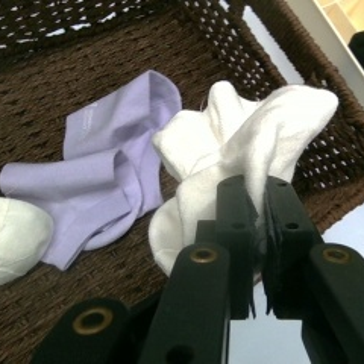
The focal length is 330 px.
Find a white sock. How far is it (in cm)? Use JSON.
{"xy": [240, 144], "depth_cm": 12.3}
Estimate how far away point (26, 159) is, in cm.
27.0
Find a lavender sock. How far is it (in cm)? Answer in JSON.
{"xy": [103, 169], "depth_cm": 24.3}
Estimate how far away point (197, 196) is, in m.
0.12
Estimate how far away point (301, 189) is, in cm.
32.8
